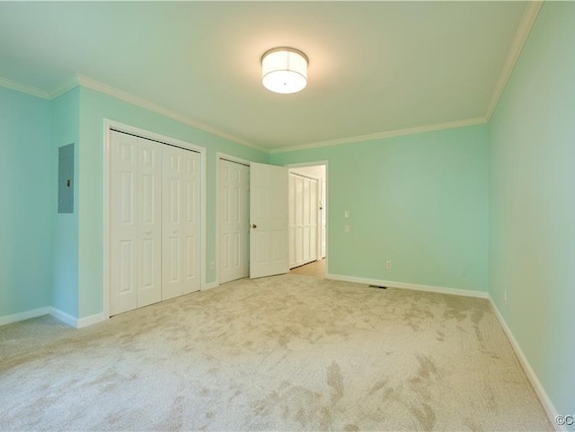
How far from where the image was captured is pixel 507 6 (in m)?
1.64

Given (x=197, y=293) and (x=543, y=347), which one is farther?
(x=197, y=293)

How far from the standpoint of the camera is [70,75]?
8.53 ft

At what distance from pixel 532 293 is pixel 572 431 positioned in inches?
31.3

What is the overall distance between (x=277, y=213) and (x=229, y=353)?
10.2ft

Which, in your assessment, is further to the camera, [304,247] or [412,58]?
[304,247]

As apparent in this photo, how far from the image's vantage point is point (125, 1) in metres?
1.70

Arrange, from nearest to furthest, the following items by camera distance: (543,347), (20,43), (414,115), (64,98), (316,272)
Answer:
(543,347), (20,43), (64,98), (414,115), (316,272)

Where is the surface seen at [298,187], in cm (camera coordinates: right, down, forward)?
(24, -63, 594)

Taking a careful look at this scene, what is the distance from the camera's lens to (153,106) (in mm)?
3250

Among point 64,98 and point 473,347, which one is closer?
point 473,347

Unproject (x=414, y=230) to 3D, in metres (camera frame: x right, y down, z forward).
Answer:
(1.90, 0.22, 4.01)

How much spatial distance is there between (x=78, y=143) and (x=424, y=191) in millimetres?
4254

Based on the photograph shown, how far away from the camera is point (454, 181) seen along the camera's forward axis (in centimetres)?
374

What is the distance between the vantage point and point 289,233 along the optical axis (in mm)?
5247

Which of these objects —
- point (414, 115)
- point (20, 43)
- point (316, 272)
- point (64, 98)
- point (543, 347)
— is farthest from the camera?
point (316, 272)

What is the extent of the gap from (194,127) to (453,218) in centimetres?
381

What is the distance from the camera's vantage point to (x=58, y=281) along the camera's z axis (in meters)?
2.94

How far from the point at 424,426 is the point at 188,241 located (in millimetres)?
3254

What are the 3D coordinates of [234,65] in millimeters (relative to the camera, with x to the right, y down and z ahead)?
(-455, -1296, 2358)

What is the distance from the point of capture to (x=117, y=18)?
1.84 meters

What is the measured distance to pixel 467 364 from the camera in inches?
77.2

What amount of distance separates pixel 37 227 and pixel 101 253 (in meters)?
0.81
